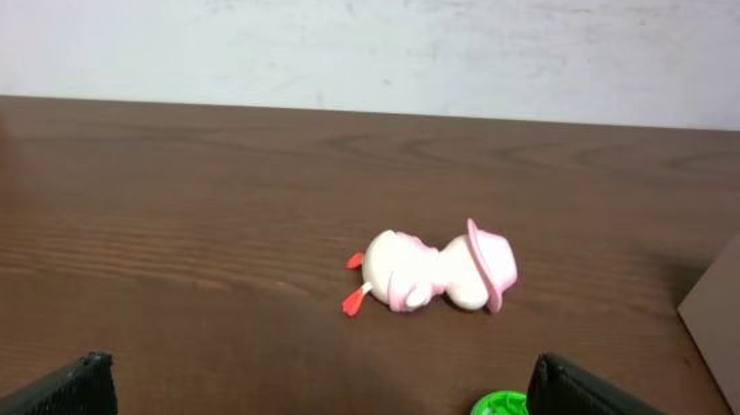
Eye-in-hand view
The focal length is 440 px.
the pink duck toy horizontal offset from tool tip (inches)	right 2.6
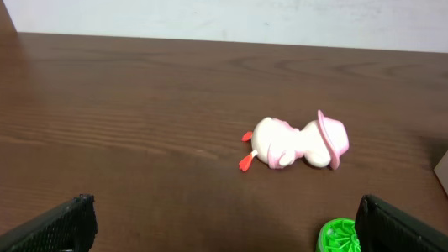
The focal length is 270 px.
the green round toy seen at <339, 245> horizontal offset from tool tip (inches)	right 3.7
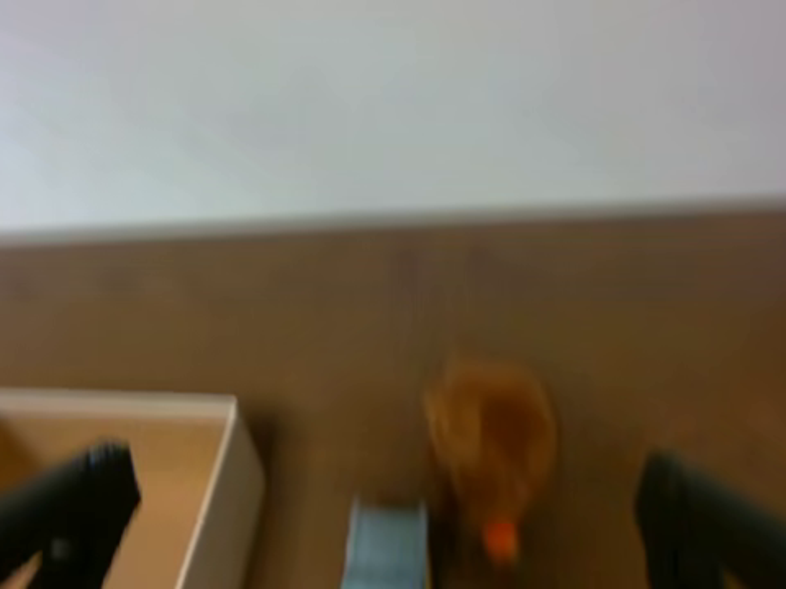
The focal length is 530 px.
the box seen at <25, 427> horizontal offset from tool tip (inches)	left 10.0
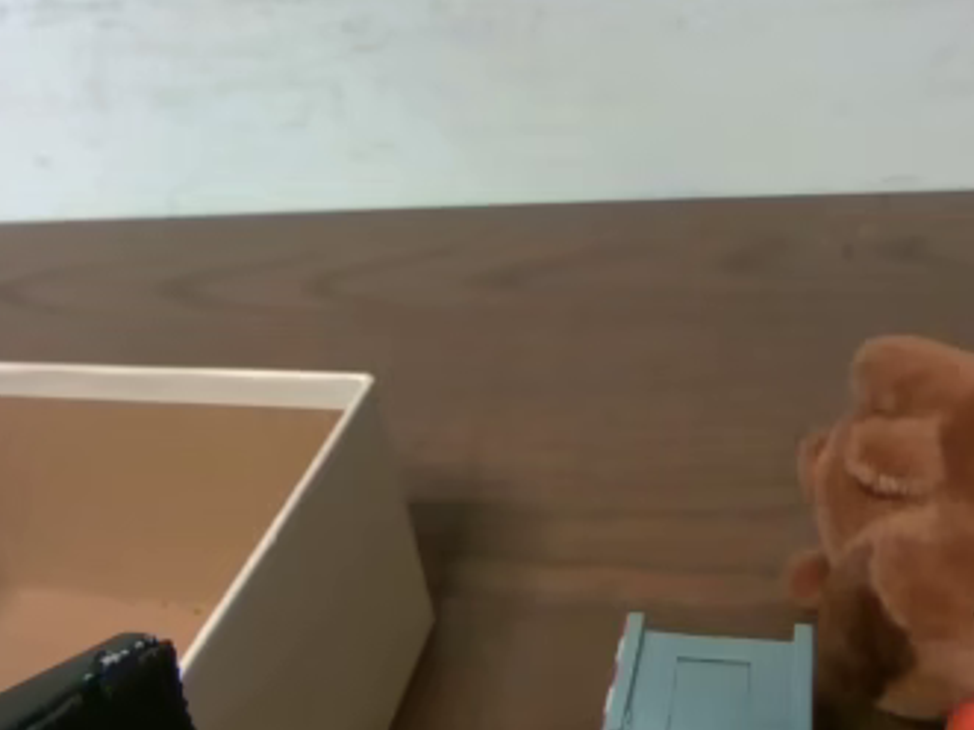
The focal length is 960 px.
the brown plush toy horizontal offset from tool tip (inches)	right 3.4
